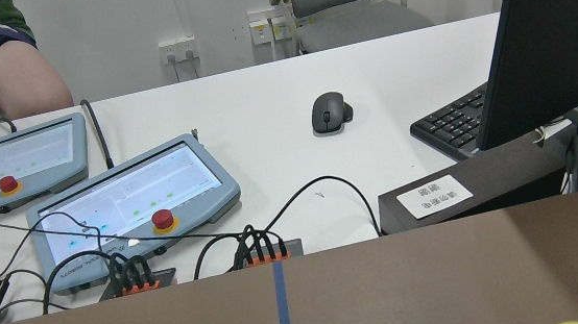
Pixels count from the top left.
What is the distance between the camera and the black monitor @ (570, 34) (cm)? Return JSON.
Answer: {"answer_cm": 49.1}
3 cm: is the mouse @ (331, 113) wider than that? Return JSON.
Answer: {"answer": true}
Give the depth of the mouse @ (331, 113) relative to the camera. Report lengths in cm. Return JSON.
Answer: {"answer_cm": 85.3}
